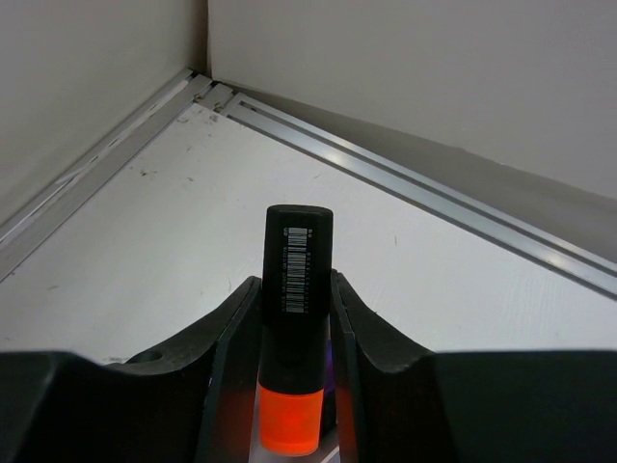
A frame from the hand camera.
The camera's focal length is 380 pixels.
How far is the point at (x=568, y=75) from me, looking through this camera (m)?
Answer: 0.331 meters.
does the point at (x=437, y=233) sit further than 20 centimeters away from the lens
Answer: Yes.
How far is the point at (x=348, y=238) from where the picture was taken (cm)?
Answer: 36.6 centimeters.
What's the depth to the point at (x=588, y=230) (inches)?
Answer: 16.4 inches.
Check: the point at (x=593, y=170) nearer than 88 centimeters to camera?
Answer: Yes.
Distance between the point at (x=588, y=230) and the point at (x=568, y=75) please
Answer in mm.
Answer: 178 millimeters.
